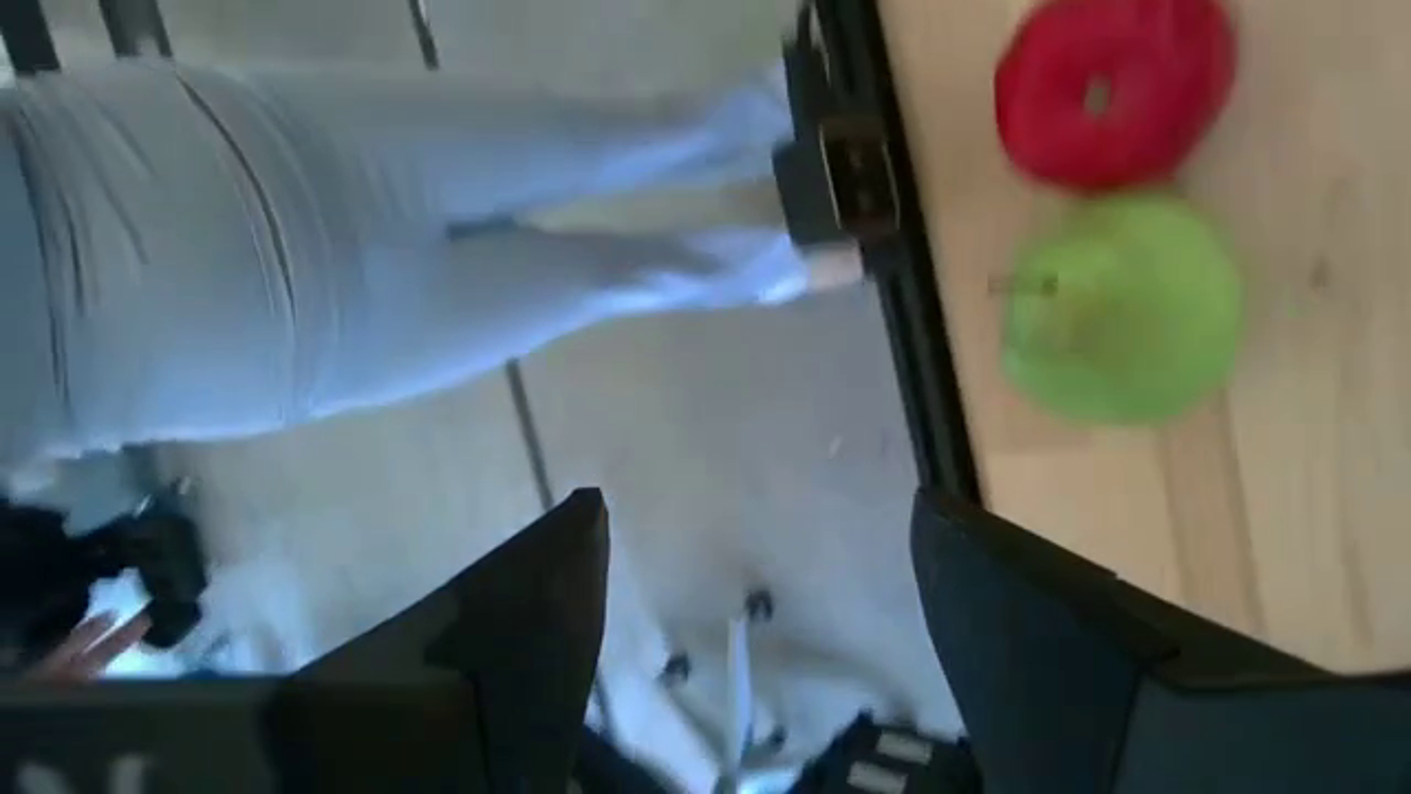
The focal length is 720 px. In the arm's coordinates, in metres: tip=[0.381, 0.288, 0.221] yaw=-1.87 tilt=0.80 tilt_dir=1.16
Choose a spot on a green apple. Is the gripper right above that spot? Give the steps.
Green apple: pixel (1125, 318)
Where the gripper would land: (1092, 366)
Error right in the picture: about 0.007 m
Error up in the picture: about 0.015 m
Picture right, in the arm's axes = (cos(yaw), sin(yaw)) = (cos(-1.87), sin(-1.87)) = (-0.295, -0.956)
Picture up, in the arm's axes = (-sin(yaw), cos(yaw)) = (0.956, -0.295)
Move = error right * picture right + error up * picture up = 0.007 * (-0.295, -0.956) + 0.015 * (0.956, -0.295) = (0.012, -0.011) m
Target = tip + move = (0.381, 0.288) + (0.012, -0.011) = (0.393, 0.277) m
Length of the move = sqrt(0.012^2 + (-0.011)^2) = 0.016 m
Lined up (within 0.02 m)? 0.016 < 0.02, so yes
